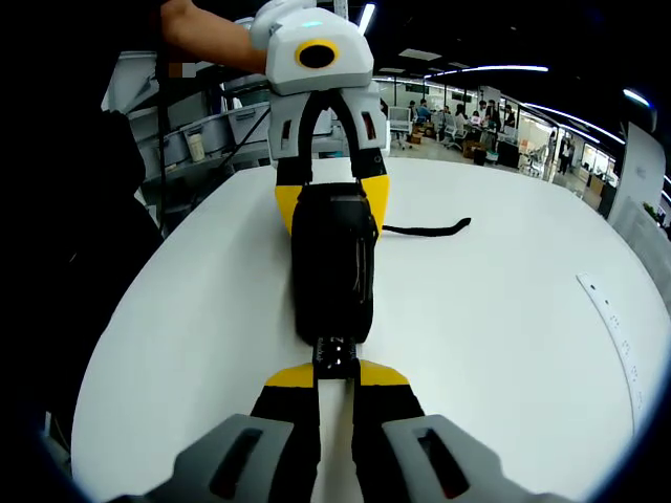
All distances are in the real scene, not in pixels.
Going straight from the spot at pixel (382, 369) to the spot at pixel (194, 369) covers 13 cm.
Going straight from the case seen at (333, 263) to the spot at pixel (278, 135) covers 11 cm.
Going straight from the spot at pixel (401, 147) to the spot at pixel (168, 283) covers 432 cm.
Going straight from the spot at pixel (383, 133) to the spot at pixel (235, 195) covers 32 cm.
